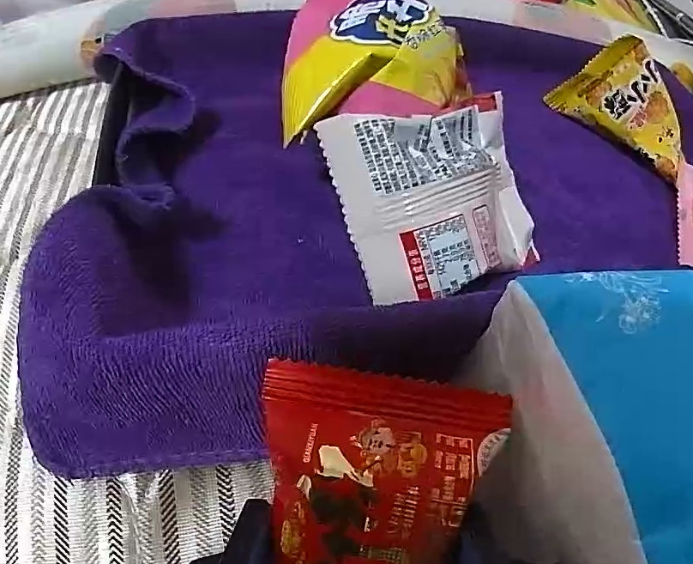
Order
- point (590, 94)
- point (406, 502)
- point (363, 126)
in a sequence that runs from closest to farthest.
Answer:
point (406, 502) < point (363, 126) < point (590, 94)

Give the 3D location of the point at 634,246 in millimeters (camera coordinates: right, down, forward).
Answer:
(127, -20, 211)

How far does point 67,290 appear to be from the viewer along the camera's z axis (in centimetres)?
11.7

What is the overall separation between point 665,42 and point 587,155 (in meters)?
0.196

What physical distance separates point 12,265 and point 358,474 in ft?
0.515

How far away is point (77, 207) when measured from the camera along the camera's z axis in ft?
0.432

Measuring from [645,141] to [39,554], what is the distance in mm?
318

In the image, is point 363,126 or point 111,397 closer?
point 111,397

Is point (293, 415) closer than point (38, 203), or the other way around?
point (293, 415)

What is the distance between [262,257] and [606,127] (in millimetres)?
207

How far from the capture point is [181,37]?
0.790ft

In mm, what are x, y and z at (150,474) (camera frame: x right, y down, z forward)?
(-54, 50, 128)

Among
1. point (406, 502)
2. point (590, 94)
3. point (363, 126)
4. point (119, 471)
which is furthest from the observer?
point (590, 94)

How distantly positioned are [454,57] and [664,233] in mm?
134

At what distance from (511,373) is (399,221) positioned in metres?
0.060

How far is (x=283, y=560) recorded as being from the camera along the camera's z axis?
0.325 feet

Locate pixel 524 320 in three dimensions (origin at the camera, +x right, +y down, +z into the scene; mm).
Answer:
(38, 7, 108)

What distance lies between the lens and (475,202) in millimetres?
162

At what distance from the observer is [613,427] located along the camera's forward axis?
8.6 centimetres

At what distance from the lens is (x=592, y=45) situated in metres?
0.300

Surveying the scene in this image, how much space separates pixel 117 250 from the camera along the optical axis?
0.444 ft

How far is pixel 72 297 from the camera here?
11.7cm

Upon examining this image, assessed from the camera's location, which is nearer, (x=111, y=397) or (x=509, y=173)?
(x=111, y=397)
